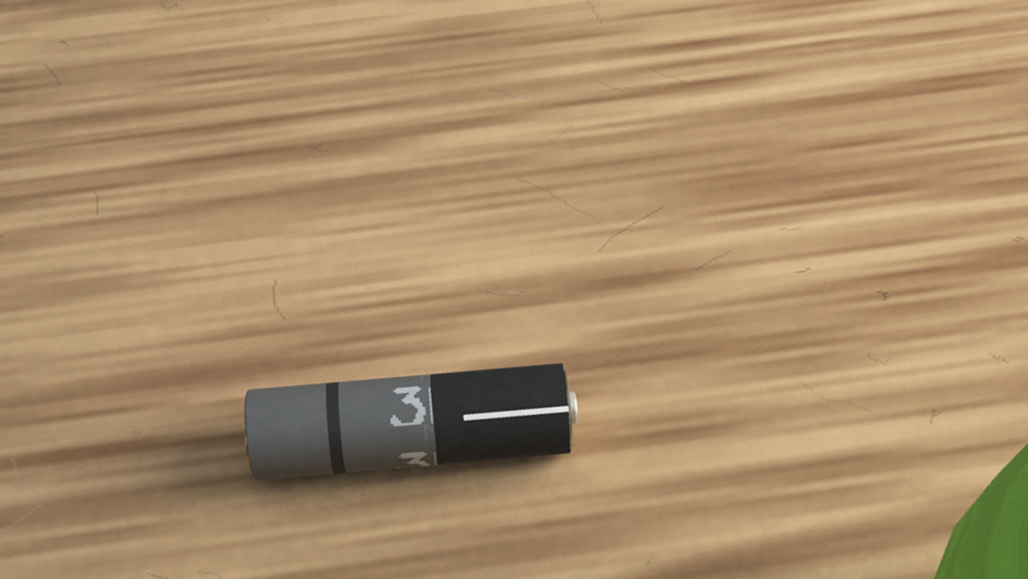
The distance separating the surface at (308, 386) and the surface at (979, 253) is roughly 12 centimeters.
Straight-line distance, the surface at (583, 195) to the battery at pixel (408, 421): 7 centimeters.
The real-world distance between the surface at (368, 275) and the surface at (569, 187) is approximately 4 centimeters.
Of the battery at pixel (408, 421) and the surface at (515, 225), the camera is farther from the surface at (515, 225).
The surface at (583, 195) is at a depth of 32 centimeters.
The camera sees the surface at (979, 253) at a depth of 31 centimeters.
